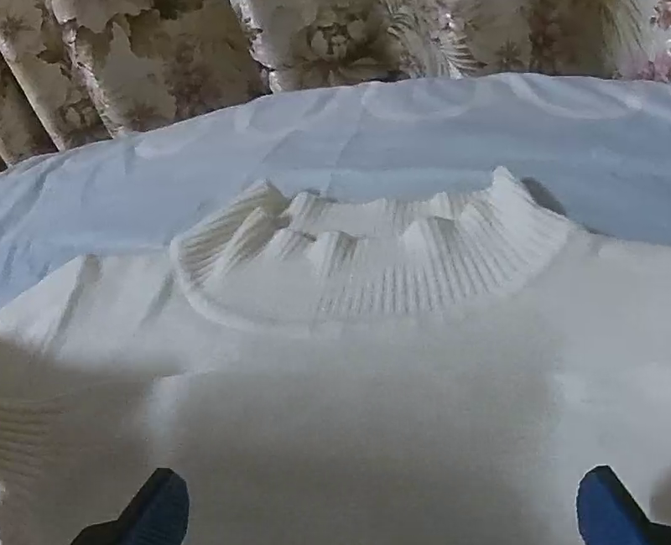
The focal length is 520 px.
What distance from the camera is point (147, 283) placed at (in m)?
0.256

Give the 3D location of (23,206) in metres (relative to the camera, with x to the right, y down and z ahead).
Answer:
(-0.284, -0.067, 0.408)

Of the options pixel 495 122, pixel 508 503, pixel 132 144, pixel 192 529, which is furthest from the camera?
pixel 132 144

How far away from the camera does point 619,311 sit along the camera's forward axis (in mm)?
163

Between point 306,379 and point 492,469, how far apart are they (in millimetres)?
76

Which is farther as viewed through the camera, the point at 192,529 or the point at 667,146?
the point at 667,146

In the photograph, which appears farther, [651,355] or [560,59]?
[560,59]

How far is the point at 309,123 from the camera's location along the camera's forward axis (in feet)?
1.119

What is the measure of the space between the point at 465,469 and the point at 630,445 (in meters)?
0.051

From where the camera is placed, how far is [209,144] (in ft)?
1.197

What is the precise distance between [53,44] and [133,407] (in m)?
0.666

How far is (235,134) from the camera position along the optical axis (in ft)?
1.190

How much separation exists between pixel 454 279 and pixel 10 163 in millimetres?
785

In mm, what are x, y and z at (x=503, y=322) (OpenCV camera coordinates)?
(60, 17, 178)

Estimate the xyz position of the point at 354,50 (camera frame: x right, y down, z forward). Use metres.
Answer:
(0.019, -0.270, 0.587)

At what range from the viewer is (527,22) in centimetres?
45.7

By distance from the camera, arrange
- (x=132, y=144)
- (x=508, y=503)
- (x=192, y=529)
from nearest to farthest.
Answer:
1. (x=508, y=503)
2. (x=192, y=529)
3. (x=132, y=144)

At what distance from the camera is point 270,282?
231 millimetres

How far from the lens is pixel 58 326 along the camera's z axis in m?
0.255

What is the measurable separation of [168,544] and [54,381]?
16.6 centimetres

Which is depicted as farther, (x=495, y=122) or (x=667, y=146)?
(x=495, y=122)

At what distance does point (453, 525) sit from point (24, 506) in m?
0.172

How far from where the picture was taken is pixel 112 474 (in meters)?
0.177
